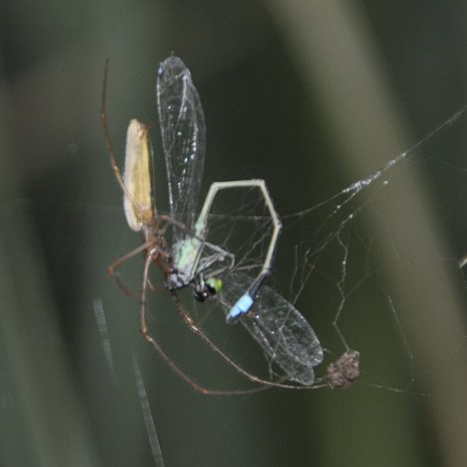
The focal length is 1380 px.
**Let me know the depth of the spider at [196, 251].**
Roughly 0.124 metres from the viewpoint.

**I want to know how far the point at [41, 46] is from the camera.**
Around 0.151 metres.

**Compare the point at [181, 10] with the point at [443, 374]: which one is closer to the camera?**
The point at [443, 374], by the look of it.

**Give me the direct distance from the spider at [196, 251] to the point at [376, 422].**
They're about 0.022 metres apart.

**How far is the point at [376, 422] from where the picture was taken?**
It's roughly 0.125 metres from the lens.

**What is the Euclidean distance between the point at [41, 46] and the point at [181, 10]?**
Approximately 0.016 metres.

